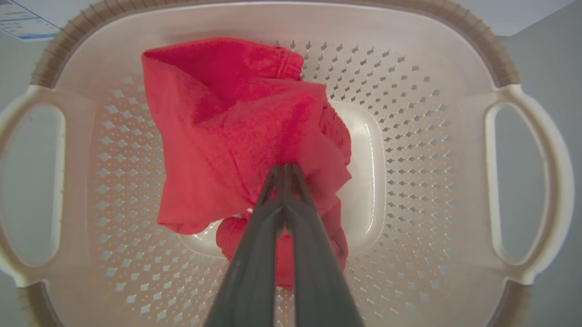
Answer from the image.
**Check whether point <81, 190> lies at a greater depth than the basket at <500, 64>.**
yes

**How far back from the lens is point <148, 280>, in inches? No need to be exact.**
I'd say 7in.

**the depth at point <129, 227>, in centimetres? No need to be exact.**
19cm, roughly.

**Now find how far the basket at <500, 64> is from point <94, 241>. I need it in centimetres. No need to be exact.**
It's about 30cm.

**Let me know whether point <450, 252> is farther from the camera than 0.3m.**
no

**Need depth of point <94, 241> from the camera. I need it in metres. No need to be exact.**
Depth: 0.16m.

